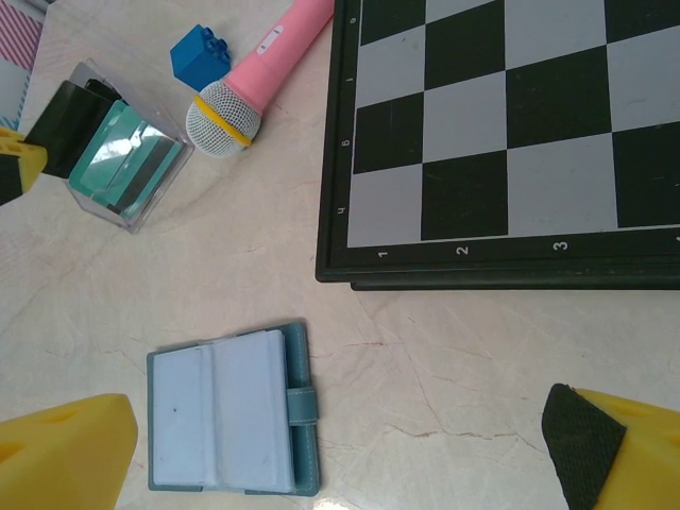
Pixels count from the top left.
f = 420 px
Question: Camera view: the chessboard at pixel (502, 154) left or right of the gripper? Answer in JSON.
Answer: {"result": "right"}

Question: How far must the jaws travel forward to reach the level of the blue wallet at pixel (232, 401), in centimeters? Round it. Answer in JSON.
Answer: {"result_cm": 14}

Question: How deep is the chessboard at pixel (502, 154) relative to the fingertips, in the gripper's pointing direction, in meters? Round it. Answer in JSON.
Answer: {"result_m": 0.12}

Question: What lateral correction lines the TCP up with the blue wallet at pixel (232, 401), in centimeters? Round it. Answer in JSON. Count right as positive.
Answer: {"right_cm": -7}

